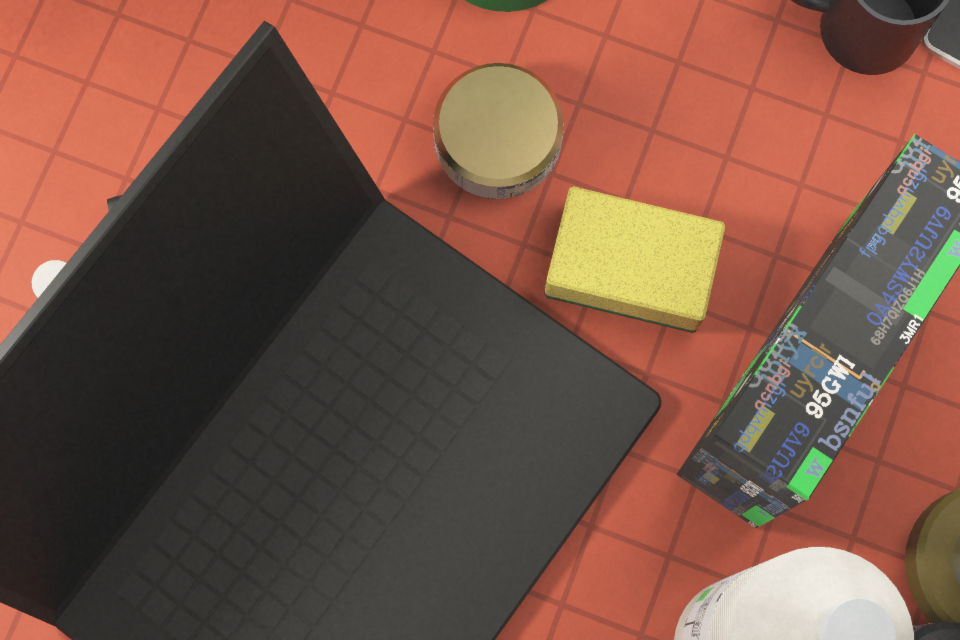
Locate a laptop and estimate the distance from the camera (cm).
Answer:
(289, 403), 101.9 cm

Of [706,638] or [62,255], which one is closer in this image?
[706,638]

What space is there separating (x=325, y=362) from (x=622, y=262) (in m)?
0.200

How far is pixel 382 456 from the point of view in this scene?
3.320ft

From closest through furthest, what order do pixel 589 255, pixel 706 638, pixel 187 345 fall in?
pixel 706 638, pixel 187 345, pixel 589 255

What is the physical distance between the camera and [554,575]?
1.009 m

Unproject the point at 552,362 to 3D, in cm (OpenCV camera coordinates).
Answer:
(4.6, 2.7, 102.7)

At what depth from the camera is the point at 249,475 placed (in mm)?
1009

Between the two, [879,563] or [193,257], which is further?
[879,563]

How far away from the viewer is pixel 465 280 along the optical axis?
1.038 m

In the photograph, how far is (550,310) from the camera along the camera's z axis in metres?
1.046

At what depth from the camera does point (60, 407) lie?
882mm

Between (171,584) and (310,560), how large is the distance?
8.7 centimetres

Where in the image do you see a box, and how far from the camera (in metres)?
[835, 342], 0.870 metres

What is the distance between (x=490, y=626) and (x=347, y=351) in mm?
196

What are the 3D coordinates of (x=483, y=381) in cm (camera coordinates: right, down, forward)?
(0.2, 3.9, 102.3)

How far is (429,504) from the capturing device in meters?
1.006

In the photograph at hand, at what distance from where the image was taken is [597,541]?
1.013 meters

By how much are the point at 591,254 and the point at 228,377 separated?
0.792ft
